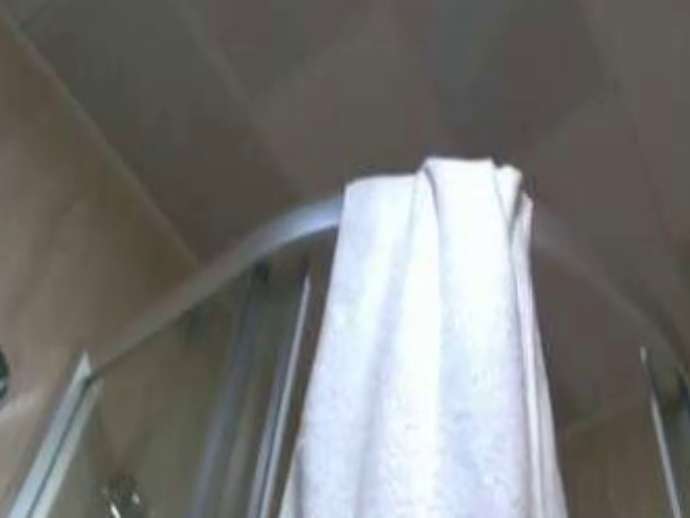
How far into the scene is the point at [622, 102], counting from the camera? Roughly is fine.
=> Looks like 115 centimetres.
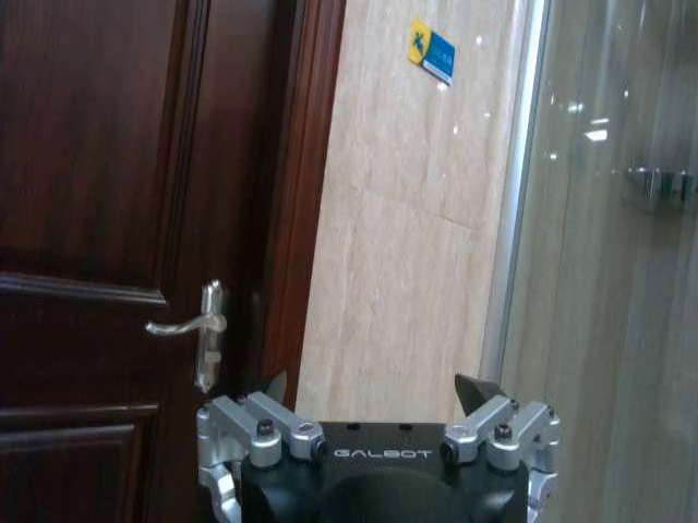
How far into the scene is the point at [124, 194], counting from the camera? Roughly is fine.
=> Looks like 52 centimetres.
